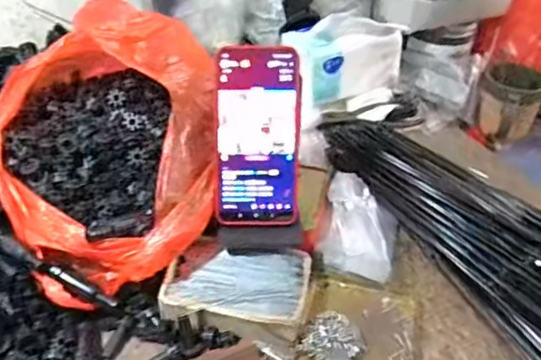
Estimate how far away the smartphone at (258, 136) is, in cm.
48.4
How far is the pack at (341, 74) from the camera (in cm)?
71.2
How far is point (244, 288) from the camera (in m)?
0.46
